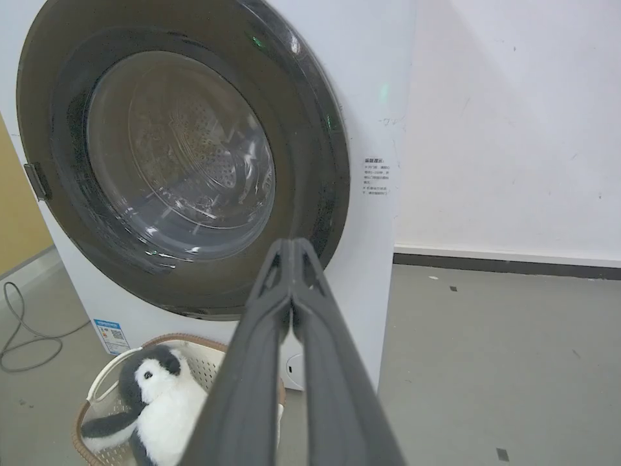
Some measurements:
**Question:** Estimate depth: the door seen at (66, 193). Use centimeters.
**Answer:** 47.3 cm.

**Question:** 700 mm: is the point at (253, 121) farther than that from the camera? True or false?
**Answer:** False.

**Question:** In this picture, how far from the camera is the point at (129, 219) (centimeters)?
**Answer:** 52.5 cm.

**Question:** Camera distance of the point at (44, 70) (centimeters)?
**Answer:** 37.5 cm.

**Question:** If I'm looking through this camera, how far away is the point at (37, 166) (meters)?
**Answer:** 0.453 m.

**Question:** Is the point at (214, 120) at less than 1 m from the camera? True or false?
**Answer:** True.

